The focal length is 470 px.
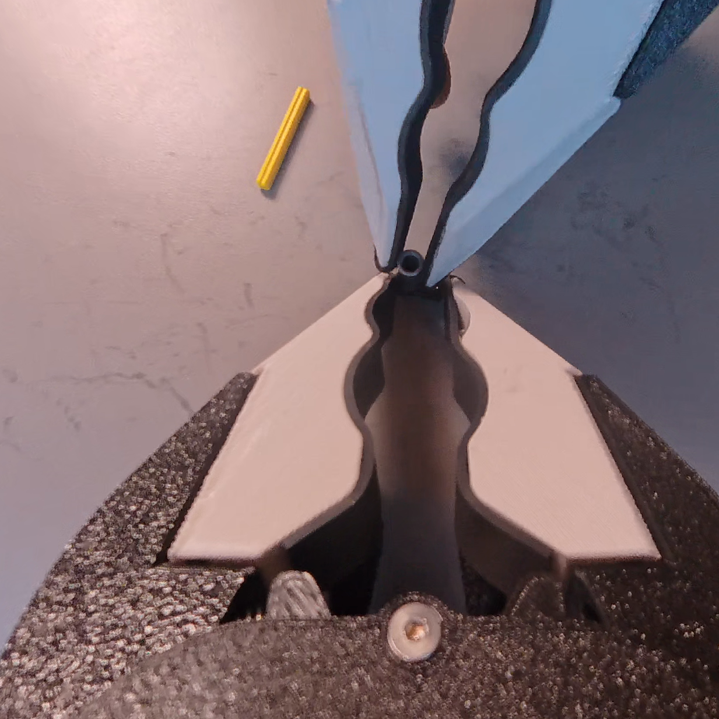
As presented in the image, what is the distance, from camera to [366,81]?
100 mm

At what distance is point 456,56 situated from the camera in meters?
0.167

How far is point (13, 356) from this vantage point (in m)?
0.153

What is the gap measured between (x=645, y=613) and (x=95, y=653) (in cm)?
6.5

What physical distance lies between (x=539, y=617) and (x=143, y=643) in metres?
0.047

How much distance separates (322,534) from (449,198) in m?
0.083

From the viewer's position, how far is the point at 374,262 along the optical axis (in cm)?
15.0

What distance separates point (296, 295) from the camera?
0.153 meters

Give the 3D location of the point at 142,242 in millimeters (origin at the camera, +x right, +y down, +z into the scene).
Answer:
(-66, -37, 158)

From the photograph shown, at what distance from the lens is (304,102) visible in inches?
6.37

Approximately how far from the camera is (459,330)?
121 millimetres

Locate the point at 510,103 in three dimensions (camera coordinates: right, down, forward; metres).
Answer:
(0.032, -0.054, 0.092)

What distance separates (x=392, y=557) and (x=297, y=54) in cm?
17.2

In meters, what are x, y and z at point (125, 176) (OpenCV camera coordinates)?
(-0.073, -0.060, 0.162)

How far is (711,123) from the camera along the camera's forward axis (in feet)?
0.520

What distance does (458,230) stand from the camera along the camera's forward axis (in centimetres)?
11.3
